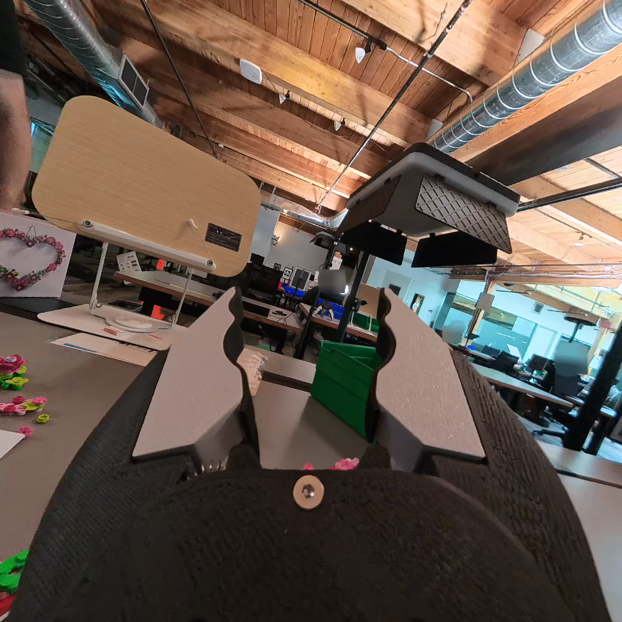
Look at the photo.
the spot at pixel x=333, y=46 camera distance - 2.77 m
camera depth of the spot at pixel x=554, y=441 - 3.57 m
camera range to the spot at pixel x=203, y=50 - 3.45 m
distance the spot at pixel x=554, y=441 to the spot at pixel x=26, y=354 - 5.20 m
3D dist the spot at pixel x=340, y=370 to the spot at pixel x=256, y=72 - 3.78 m
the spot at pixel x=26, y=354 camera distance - 0.32 m
